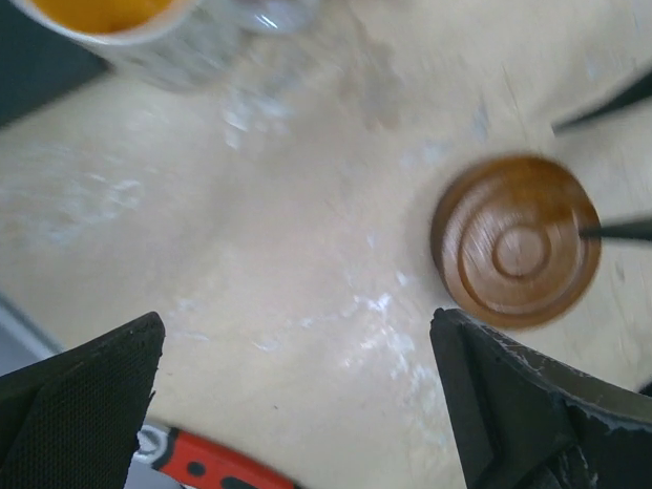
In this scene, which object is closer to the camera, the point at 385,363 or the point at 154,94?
the point at 154,94

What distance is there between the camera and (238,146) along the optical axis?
304 millimetres

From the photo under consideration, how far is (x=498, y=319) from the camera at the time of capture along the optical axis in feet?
0.986

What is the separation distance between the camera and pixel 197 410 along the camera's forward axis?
1.095 feet

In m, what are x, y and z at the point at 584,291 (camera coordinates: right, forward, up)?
(0.175, 0.302, -0.032)

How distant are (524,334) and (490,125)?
0.518ft

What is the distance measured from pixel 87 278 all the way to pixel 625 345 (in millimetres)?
405

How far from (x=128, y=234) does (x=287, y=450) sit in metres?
0.199

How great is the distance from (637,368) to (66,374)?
0.402 meters

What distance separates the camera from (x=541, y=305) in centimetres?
30.1

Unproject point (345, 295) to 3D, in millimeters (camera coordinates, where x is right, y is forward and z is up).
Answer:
(14, 326, -37)

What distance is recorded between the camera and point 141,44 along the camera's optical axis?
188 mm

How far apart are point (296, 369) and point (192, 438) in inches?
3.60

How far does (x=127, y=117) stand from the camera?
0.972 feet

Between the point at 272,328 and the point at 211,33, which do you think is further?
the point at 272,328

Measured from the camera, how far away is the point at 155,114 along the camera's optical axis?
0.297 meters

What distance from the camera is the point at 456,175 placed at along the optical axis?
315 millimetres

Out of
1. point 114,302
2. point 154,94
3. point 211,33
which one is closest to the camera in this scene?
point 211,33

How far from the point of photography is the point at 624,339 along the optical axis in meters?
0.346

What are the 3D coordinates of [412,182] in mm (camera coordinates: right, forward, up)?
(60, 315, 44)

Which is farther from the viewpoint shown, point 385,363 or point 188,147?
point 385,363

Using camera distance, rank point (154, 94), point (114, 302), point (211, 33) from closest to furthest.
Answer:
point (211, 33) < point (154, 94) < point (114, 302)

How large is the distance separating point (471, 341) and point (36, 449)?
0.106 meters
